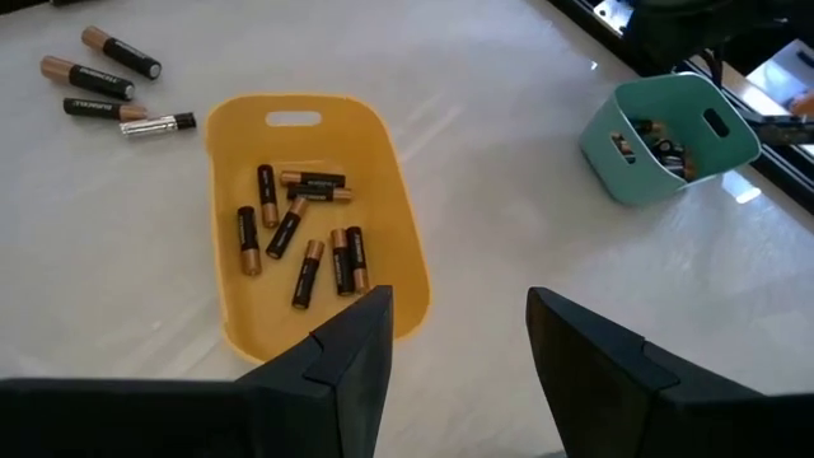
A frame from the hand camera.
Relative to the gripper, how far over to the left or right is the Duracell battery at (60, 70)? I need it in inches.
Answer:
left: 9.2 inches
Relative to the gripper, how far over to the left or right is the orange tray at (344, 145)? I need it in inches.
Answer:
left: 2.3 inches
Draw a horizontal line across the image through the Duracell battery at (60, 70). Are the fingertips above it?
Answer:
no
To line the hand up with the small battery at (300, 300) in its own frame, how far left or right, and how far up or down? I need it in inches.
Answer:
left: 3.0 inches / down: 2.6 inches
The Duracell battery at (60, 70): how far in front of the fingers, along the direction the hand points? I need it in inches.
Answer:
7.1 inches
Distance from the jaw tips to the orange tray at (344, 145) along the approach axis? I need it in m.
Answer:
0.195 meters
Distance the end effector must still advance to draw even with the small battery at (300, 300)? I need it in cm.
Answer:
11.8 centimeters
